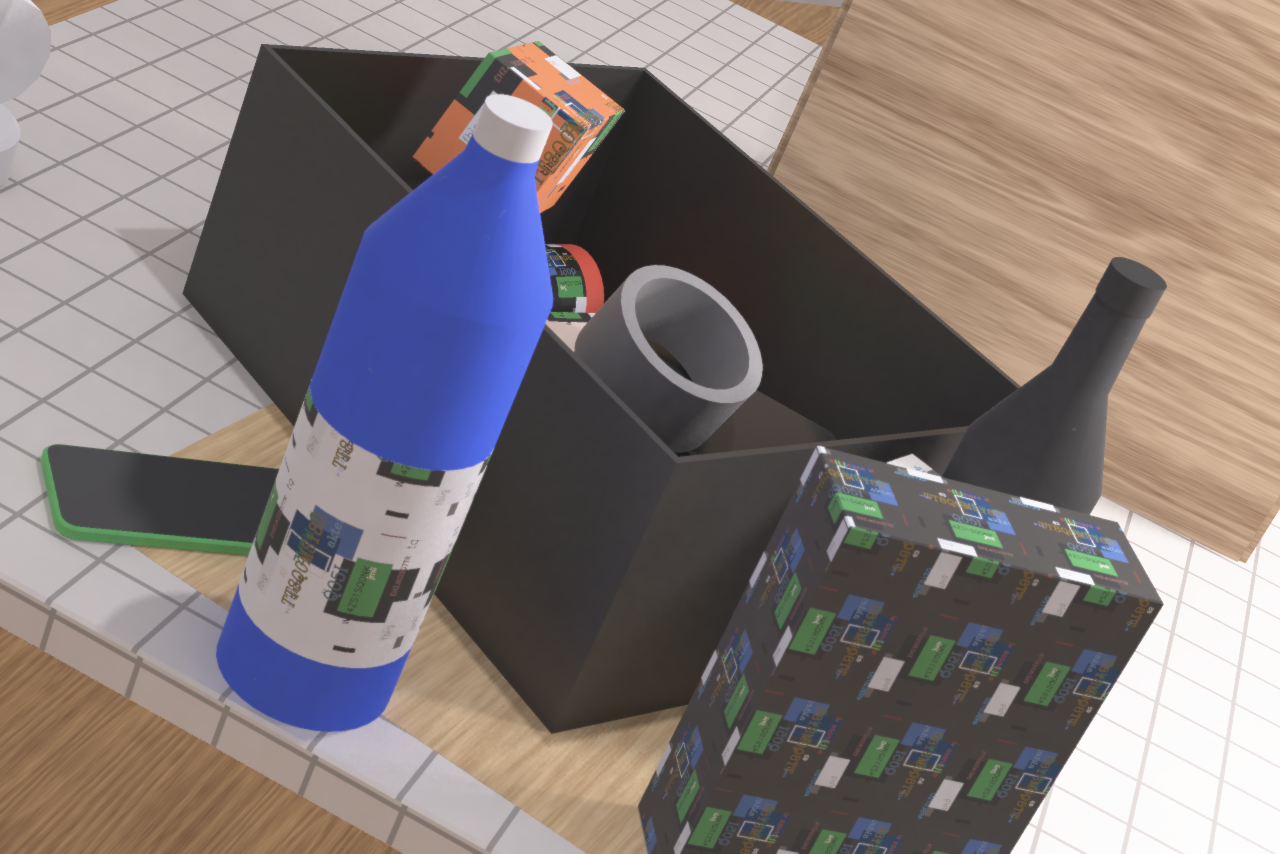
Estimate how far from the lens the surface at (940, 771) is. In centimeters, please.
100 cm
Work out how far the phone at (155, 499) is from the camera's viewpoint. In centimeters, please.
112 cm
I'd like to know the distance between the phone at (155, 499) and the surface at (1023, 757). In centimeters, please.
46 cm
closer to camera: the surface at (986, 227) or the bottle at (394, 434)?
the bottle at (394, 434)
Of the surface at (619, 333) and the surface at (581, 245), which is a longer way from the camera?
the surface at (581, 245)
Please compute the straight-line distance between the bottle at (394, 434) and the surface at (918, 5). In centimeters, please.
66 cm
